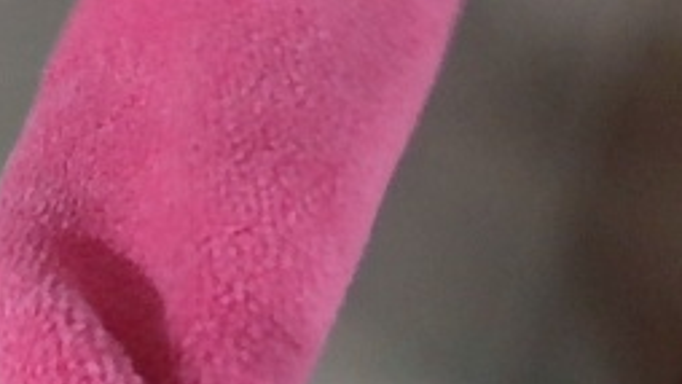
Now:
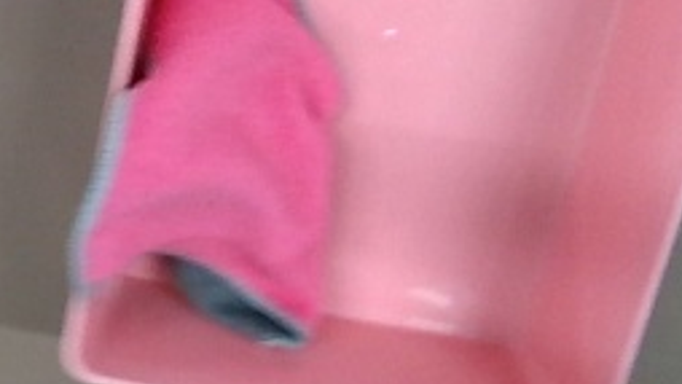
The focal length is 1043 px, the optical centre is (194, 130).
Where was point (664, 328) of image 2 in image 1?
out of view
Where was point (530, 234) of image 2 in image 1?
out of view
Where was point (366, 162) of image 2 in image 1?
out of view
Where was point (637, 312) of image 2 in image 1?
out of view
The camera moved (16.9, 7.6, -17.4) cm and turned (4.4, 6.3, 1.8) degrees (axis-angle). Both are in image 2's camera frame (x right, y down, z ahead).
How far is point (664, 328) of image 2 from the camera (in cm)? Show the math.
Same point in image 1: out of view, so can't triangulate
Estimated depth: about 55.0 cm
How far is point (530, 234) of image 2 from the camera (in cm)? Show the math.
Same point in image 1: out of view, so can't triangulate
Estimated depth: about 54.0 cm
